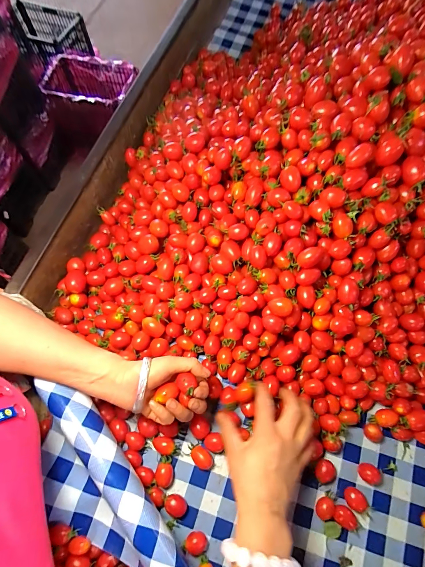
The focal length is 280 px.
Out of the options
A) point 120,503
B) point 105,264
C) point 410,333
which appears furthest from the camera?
point 105,264

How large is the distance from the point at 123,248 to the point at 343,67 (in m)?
0.429

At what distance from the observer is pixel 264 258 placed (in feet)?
1.287

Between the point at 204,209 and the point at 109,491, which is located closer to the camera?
the point at 109,491

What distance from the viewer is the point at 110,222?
519 mm

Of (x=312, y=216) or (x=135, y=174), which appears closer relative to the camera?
(x=312, y=216)

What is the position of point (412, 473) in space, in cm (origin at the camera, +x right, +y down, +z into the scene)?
(28.1, 26.8, 35.0)

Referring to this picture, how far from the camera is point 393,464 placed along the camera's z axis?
0.355 meters

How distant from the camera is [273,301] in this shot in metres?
0.365

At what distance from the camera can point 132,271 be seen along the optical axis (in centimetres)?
45.8

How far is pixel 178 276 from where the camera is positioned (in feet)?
1.400

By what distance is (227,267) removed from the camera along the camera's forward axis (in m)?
0.404

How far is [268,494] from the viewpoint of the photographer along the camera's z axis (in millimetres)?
254

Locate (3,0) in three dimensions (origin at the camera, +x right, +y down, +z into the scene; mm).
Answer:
(-1206, -1601, 1934)

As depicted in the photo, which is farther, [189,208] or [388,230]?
[189,208]

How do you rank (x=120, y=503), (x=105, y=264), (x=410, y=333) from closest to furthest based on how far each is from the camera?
(x=120, y=503), (x=410, y=333), (x=105, y=264)

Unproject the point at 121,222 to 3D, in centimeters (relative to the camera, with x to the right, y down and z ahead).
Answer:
(-16.3, -10.2, 53.0)

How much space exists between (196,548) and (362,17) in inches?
35.00

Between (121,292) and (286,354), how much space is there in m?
0.276

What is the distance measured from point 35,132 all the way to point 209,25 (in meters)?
1.385

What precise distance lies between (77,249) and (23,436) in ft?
0.977

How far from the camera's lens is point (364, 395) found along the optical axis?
372 mm

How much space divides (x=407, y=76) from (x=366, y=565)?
623mm
